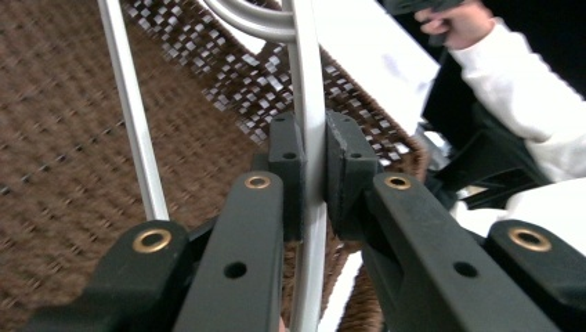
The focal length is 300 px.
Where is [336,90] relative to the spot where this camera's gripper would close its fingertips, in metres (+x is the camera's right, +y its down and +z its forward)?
(0.029, -0.054, 0.126)

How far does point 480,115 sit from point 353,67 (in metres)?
0.276

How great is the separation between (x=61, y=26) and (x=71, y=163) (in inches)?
4.95

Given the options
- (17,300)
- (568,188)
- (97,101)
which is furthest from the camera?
(568,188)

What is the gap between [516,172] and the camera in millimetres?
595

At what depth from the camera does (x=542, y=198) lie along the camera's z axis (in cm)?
48.3

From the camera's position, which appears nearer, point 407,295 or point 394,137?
point 407,295

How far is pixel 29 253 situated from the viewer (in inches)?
6.79

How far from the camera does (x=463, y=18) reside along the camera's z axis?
48.3 cm

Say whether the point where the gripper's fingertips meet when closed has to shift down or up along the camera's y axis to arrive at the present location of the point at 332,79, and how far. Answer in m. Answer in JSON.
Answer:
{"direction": "up", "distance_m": 0.062}

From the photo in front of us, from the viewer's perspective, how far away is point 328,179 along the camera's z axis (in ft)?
0.325

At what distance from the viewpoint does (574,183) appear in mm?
464

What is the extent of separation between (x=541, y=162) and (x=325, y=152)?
0.635 m

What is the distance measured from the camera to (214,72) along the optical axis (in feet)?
0.919

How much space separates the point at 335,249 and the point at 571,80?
151.5 centimetres

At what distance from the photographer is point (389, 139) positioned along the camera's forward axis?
0.777 feet

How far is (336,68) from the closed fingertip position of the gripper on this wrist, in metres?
0.137

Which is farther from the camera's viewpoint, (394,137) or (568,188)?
(568,188)

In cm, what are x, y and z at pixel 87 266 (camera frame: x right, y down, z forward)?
(-12.7, 6.2, 18.4)

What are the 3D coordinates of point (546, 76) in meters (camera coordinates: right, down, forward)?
(0.435, -0.154, 0.510)

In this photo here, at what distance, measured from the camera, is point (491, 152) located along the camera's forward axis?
585 millimetres

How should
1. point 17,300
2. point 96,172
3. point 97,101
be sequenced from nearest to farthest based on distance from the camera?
point 17,300 < point 96,172 < point 97,101

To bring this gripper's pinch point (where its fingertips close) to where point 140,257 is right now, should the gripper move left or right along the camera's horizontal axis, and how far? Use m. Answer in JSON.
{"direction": "left", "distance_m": 0.034}

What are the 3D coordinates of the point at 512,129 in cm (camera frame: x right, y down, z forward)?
(40.7, -6.9, 55.3)

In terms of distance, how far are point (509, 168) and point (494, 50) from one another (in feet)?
0.763

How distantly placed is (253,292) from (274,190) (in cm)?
3.1

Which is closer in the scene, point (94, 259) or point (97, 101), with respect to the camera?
point (94, 259)
